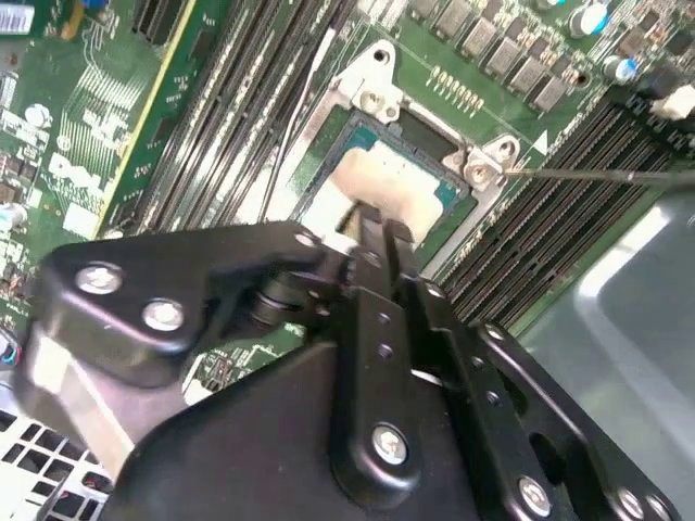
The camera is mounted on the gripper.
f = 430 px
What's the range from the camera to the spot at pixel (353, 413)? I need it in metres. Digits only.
0.066
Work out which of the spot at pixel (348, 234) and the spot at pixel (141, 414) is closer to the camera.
spot at pixel (141, 414)
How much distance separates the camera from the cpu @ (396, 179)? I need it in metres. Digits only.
0.157
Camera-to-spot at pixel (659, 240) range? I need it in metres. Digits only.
0.164
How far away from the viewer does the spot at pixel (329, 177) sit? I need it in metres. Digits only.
0.157
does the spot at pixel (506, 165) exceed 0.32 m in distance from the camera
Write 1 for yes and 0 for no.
0
